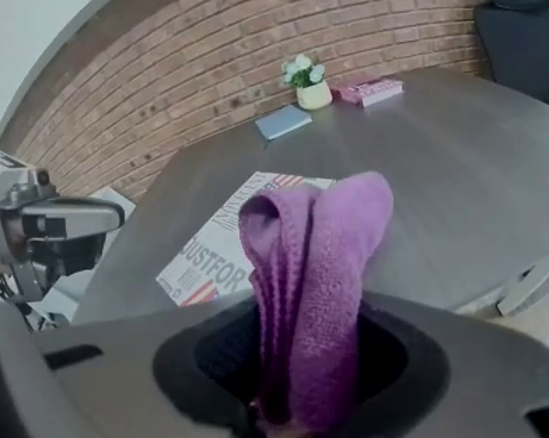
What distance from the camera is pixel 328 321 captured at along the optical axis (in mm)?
73

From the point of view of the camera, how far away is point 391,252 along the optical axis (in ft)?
0.739

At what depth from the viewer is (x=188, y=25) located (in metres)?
0.552

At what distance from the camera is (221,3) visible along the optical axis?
0.500 m

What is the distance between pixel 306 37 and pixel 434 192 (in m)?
0.706

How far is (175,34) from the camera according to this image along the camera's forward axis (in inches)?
22.46

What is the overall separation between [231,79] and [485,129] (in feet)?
2.656

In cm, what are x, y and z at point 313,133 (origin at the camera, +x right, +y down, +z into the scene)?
(9.7, -22.0, 50.9)

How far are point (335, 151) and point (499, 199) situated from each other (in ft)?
1.005

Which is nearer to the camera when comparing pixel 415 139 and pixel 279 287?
pixel 279 287

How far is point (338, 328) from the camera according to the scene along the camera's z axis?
0.072m

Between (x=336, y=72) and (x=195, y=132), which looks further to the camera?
(x=195, y=132)

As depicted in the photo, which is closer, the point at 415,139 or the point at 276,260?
the point at 276,260

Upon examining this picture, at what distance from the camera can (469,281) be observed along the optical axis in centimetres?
16.2

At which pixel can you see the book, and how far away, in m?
(217, 248), 0.299 m

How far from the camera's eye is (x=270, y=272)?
0.090 m

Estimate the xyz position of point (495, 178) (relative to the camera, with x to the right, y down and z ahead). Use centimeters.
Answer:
(32.0, -4.7, 20.8)

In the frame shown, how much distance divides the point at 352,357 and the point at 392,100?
64.7cm
